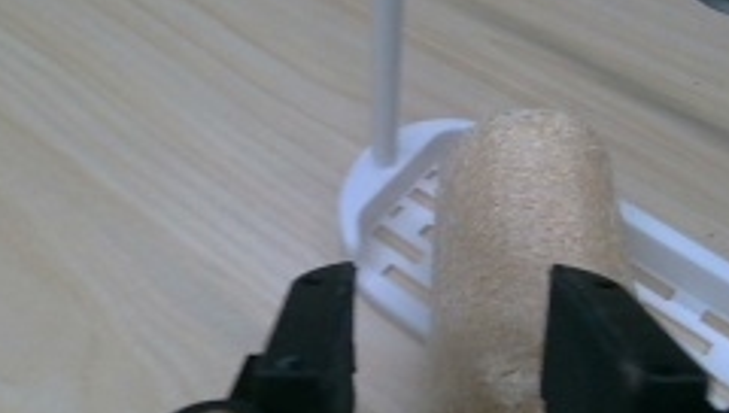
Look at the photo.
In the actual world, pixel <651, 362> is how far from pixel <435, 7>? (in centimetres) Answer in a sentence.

Pixel <435, 7> lies at a distance from pixel <651, 362> of about 21.1 centimeters.

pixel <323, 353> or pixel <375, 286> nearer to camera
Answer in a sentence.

In the comparison between pixel <323, 353> and pixel <375, 286>, the closer to the camera is pixel <323, 353>.

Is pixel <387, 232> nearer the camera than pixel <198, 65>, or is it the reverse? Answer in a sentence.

In the depth comparison of pixel <387, 232> and pixel <198, 65>, the closer one is pixel <387, 232>.

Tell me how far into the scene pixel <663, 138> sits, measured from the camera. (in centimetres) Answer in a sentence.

The distance between the lens and pixel <663, 138> is 22.0 centimeters.

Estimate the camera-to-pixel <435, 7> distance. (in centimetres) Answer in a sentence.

From where the picture was taken, pixel <435, 7> is about 26.0 centimeters away.

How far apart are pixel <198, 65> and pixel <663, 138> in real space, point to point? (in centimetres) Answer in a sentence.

The distance separating pixel <198, 65> and pixel <663, 138> is roughly 16.3 centimeters.

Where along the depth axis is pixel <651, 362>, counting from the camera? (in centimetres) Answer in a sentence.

The range from the camera to pixel <651, 362> is 7.1 centimeters.

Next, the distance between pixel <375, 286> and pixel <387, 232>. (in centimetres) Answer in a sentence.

Pixel <375, 286> and pixel <387, 232> are 2.0 centimeters apart.

